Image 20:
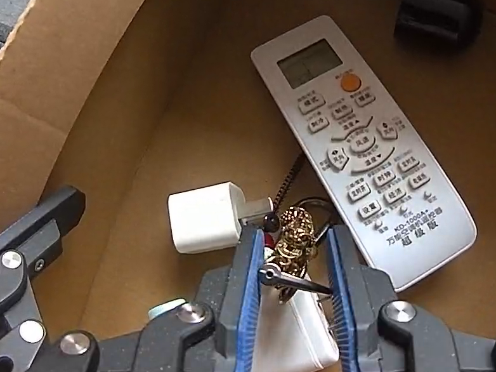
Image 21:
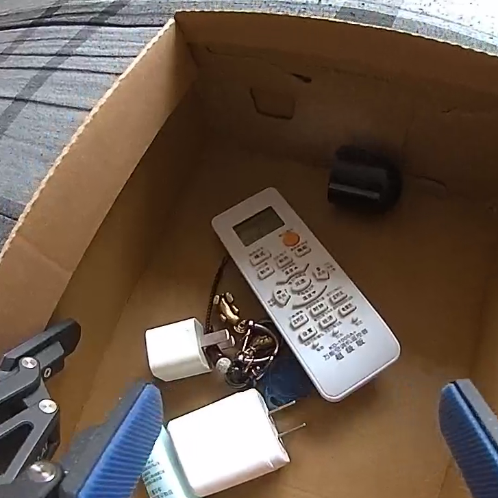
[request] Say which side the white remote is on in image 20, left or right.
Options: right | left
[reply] right
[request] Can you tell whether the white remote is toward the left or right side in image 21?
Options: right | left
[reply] right
